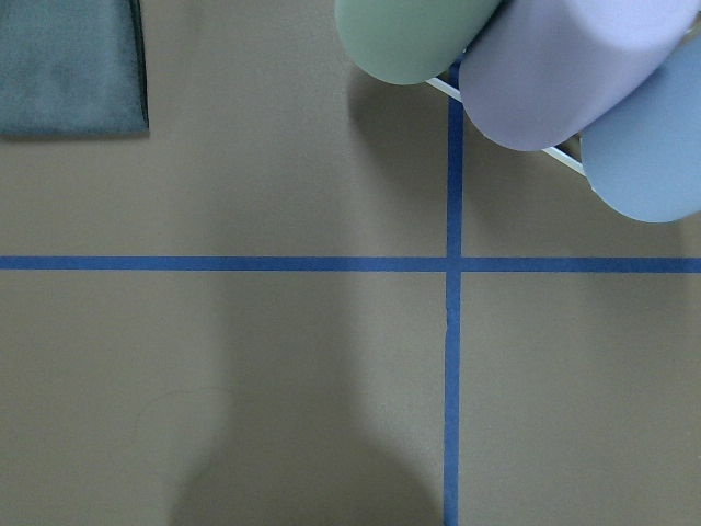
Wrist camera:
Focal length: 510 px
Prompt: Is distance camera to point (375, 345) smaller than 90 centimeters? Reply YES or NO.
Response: YES.

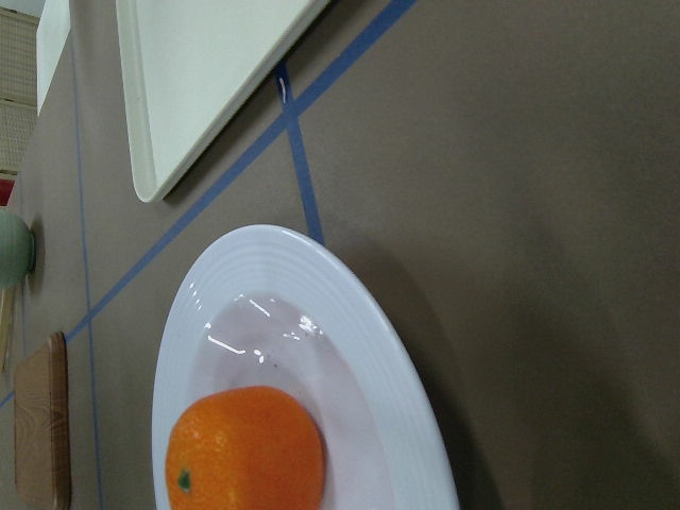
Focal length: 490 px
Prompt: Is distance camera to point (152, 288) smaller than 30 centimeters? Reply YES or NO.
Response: NO.

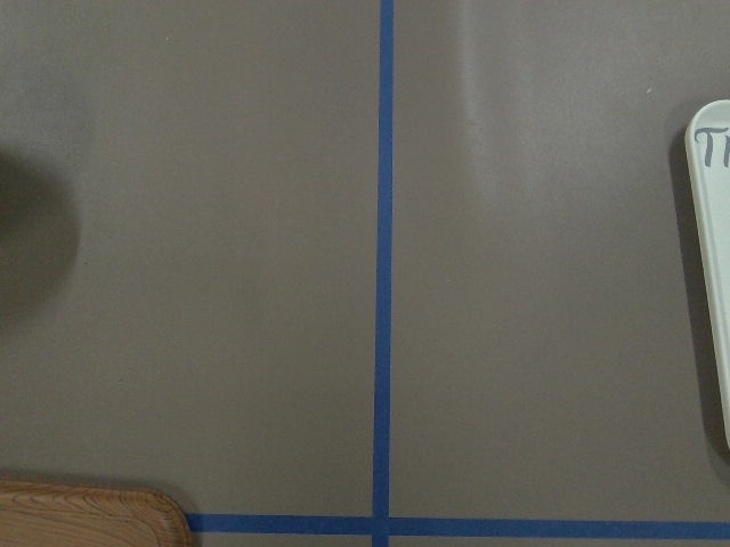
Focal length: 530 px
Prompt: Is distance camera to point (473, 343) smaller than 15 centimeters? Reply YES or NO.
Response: NO.

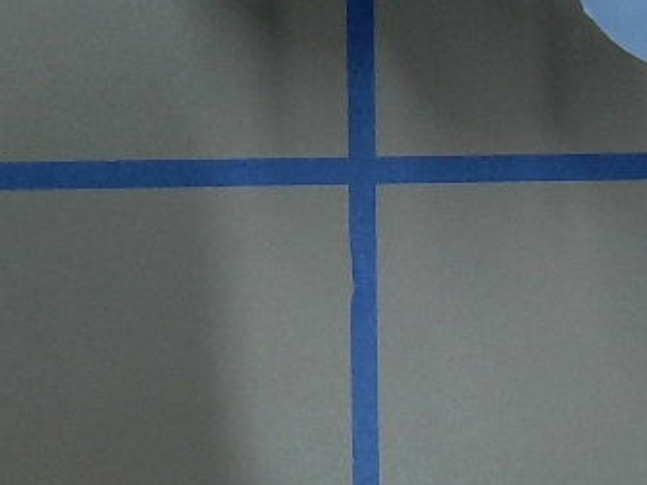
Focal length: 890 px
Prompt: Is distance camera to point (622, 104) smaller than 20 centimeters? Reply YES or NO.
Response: NO.

